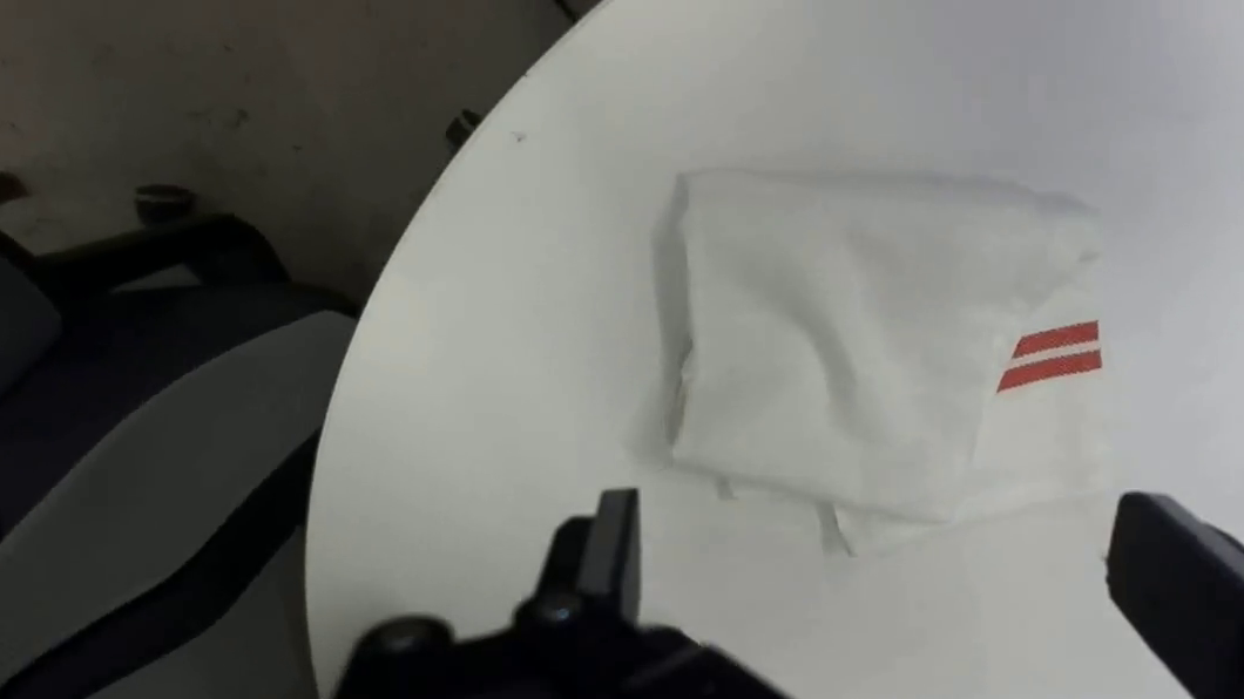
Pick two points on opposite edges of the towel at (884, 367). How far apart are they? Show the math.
Physical size ≈ 17.0 cm
Edge pixels: (879, 516), (892, 176)
Size in pixels = √((892 - 879)² + (516 - 176)²) = 340 px
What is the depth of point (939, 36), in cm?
36.5
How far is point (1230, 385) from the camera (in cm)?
41.8
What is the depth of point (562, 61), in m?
0.382
